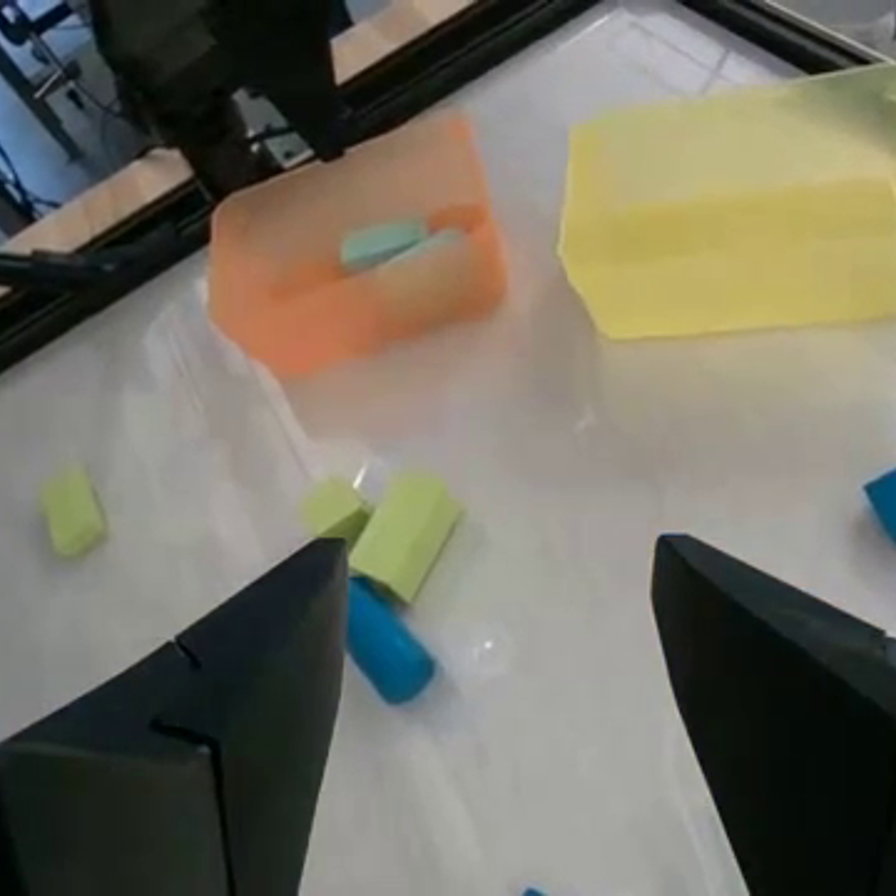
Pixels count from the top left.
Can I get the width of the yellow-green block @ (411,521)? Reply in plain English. The real width of the yellow-green block @ (411,521) is roughly 3.7cm.
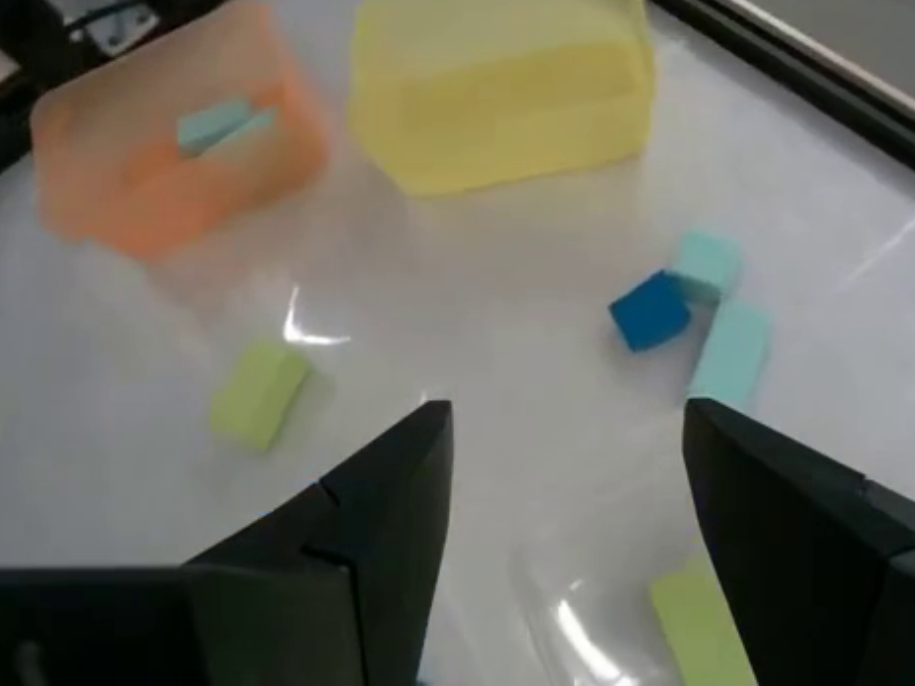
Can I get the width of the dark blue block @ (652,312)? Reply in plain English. The real width of the dark blue block @ (652,312) is roughly 4.0cm.
